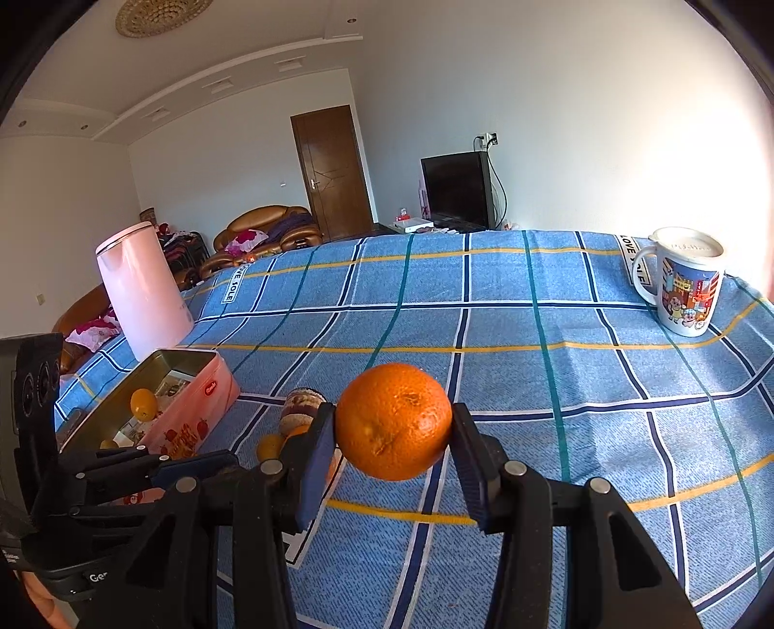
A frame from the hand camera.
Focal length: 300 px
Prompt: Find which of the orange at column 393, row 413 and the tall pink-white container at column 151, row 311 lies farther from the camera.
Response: tall pink-white container

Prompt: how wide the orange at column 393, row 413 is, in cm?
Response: 4.3

